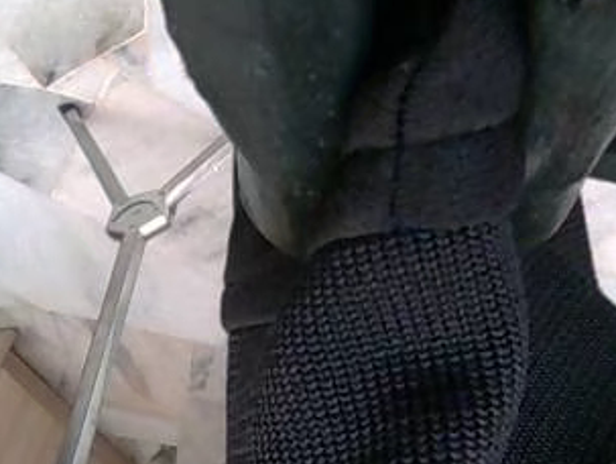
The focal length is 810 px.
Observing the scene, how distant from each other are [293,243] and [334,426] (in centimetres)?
2.0

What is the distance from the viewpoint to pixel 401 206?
0.212ft

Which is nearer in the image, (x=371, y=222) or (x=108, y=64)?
(x=371, y=222)

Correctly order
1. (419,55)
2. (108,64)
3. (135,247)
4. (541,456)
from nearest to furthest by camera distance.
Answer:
1. (419,55)
2. (541,456)
3. (135,247)
4. (108,64)

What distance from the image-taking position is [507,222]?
6.7 centimetres

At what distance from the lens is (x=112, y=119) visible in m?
1.222

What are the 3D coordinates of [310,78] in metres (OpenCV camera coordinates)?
(0.000, -0.012, 0.064)

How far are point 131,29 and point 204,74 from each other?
1103mm

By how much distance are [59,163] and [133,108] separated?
7.10 inches

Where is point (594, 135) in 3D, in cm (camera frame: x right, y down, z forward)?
(2.5, -0.8, 7.1)

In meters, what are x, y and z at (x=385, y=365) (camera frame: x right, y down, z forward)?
(0.006, 0.011, 0.066)

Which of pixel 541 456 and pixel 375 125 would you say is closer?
pixel 375 125

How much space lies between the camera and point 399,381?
0.215 feet

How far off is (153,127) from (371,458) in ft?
3.893

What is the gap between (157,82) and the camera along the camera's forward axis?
1.165 m

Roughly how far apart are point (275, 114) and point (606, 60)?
2.6 centimetres

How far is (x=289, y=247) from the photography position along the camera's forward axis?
0.263 ft

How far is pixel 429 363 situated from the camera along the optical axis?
0.065 meters

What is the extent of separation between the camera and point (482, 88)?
0.206ft

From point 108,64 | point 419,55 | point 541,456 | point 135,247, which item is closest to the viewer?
point 419,55

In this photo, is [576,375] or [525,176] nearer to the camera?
[525,176]

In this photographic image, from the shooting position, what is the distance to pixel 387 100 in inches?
2.48
